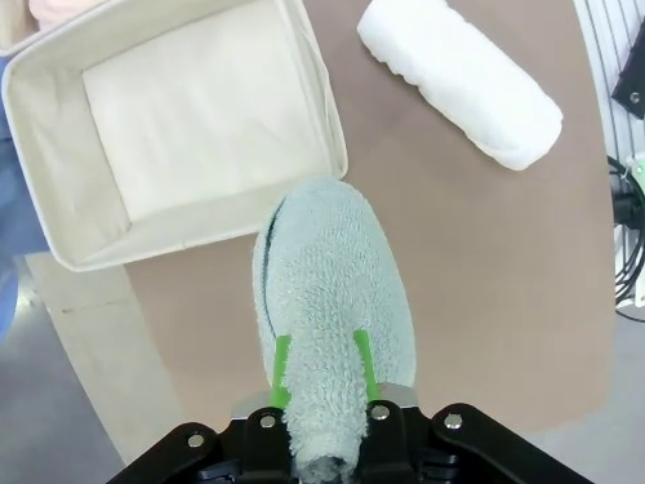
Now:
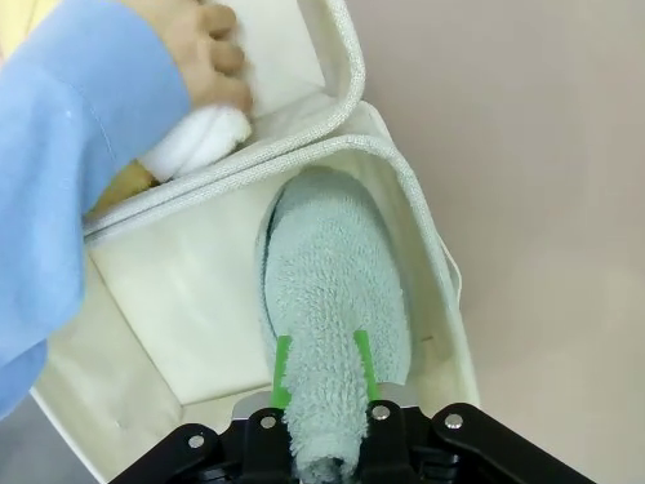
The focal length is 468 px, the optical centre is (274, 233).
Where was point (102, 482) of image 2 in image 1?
[47, 236]
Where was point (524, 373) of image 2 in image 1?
[426, 229]
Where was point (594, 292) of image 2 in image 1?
[488, 156]
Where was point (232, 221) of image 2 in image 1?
[189, 62]
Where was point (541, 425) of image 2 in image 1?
[450, 296]
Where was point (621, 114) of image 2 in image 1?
[502, 4]
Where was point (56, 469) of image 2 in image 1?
[34, 412]
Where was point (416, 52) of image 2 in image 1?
out of view
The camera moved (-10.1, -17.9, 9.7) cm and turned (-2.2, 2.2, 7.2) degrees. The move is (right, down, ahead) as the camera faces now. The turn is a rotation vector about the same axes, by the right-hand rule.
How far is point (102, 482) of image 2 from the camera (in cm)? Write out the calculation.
Same point in image 1: (47, 236)
Lens distortion: too large to triangulate
Depth by eye ≈ 31.5 cm
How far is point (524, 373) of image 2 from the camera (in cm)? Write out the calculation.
Same point in image 1: (426, 229)
Lens distortion: too large to triangulate
Depth by eye ≈ 39.7 cm
